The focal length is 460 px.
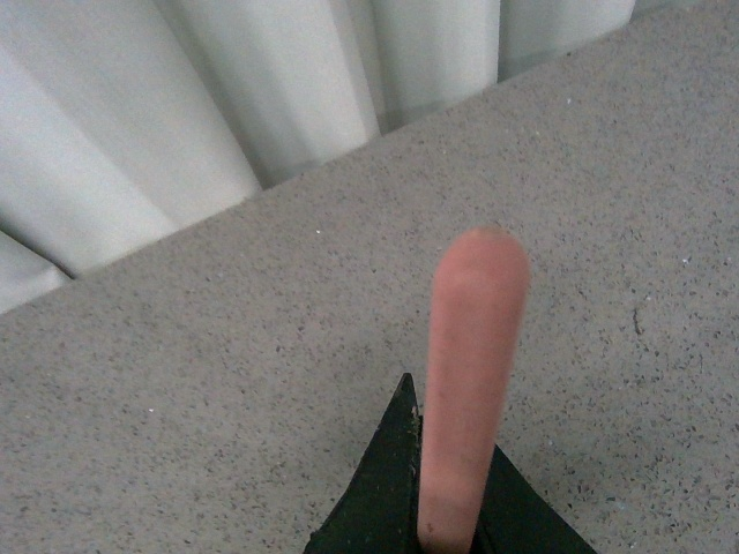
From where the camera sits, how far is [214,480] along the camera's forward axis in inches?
10.38

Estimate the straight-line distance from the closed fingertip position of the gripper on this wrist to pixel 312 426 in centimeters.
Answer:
18.2

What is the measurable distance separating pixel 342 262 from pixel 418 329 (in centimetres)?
7.4

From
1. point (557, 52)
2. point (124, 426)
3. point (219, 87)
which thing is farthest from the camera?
point (557, 52)

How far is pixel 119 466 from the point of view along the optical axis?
0.913 feet

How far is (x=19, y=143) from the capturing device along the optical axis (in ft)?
0.90

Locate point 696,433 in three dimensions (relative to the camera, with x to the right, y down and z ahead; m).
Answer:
(0.164, 0.076, 0.228)

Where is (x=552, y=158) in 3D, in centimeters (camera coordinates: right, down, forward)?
(13.0, -8.8, 32.5)

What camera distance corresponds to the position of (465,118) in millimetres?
359

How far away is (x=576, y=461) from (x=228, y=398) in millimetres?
202

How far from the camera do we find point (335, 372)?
0.28 m

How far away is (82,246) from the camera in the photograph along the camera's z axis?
0.36m

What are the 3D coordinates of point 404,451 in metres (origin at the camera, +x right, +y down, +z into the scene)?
(0.006, 0.027, 0.074)

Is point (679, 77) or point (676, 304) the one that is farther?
point (679, 77)

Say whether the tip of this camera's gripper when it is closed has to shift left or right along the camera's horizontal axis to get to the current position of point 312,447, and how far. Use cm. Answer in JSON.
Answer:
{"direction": "left", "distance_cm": 4.1}

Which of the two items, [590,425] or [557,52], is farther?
[557,52]

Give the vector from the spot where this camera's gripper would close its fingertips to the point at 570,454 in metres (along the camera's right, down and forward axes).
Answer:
(0.096, 0.066, 0.135)

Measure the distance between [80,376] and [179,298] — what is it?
0.276 ft

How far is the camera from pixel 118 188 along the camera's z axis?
315mm

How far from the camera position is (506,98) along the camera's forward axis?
0.36 meters

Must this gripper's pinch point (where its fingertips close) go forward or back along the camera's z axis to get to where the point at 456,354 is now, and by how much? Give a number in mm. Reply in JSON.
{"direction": "back", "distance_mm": 50}

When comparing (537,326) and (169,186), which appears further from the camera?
(169,186)

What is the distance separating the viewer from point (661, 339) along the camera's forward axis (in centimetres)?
25.2

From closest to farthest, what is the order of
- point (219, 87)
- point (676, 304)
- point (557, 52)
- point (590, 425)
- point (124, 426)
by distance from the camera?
point (590, 425) → point (676, 304) → point (124, 426) → point (219, 87) → point (557, 52)

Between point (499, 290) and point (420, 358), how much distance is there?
0.766 feet

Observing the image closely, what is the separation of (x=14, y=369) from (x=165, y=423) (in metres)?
0.14

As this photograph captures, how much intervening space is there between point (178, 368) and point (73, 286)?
0.419 feet
